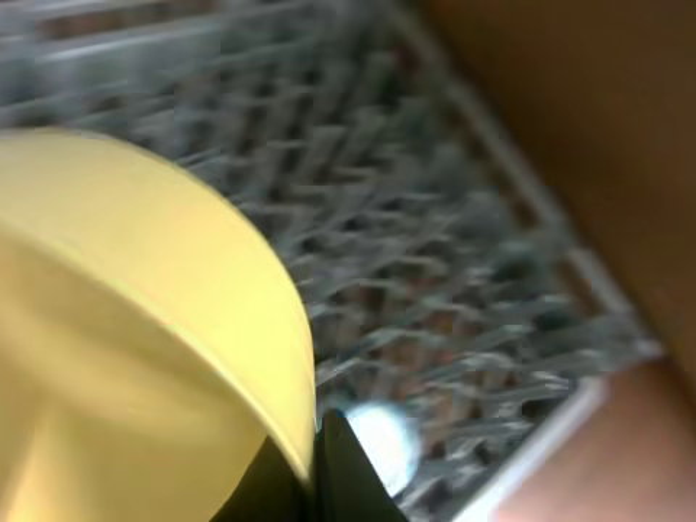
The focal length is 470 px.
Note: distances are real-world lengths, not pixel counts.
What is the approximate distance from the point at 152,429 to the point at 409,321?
1.019 feet

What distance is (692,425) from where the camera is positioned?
0.548 m

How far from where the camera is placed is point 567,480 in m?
0.456

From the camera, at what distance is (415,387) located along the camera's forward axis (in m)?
0.405

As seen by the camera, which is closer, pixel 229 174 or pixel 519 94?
pixel 229 174

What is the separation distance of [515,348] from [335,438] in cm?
40.1

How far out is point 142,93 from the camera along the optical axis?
1.262 ft

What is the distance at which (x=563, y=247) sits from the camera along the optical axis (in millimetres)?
432

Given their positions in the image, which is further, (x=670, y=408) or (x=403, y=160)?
(x=670, y=408)

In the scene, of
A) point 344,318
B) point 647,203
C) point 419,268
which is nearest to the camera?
point 344,318

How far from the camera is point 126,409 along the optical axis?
0.133 meters

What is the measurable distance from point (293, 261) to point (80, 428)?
27.7 cm

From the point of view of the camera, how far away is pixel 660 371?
557 millimetres

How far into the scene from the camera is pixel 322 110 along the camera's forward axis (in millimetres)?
443

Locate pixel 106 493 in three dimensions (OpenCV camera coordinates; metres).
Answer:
(-0.066, 0.064, 0.124)

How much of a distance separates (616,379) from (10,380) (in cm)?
56.4

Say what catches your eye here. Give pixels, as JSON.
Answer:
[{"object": "yellow plastic bowl", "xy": [67, 334]}]

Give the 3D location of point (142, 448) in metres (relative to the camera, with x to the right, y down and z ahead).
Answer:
(-0.059, 0.054, 0.131)
